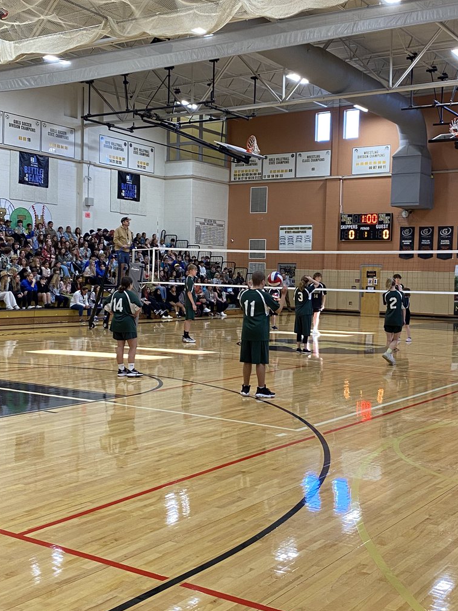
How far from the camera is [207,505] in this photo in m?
4.78

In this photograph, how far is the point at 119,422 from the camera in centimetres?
748

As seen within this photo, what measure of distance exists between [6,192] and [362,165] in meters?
15.0

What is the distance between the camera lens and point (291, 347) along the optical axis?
53.6 feet

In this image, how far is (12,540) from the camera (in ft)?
13.4

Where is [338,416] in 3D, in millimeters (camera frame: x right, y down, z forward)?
(1312, 1326, 8166)

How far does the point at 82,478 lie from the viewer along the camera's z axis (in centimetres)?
538

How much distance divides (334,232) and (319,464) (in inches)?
1015

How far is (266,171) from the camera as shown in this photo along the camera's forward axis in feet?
108

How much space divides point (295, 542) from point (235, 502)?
2.65 ft

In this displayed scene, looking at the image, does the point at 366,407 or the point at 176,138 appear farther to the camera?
the point at 176,138

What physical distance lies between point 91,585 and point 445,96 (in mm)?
28127

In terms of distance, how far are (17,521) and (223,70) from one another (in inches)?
778

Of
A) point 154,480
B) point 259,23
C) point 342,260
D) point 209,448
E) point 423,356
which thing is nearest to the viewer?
point 154,480

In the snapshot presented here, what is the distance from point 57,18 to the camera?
820cm

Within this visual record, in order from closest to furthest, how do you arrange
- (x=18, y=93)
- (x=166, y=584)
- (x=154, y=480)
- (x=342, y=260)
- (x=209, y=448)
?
1. (x=166, y=584)
2. (x=154, y=480)
3. (x=209, y=448)
4. (x=18, y=93)
5. (x=342, y=260)

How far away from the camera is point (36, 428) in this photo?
7094 millimetres

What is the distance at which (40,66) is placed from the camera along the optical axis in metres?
13.4

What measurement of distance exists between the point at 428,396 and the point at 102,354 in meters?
6.62

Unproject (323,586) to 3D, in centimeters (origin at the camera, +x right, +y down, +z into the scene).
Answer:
(49, 145, 351)

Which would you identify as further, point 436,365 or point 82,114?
point 82,114

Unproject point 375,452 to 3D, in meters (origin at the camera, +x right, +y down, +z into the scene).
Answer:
(1.37, 1.38, 6.40)

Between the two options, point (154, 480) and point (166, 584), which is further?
point (154, 480)
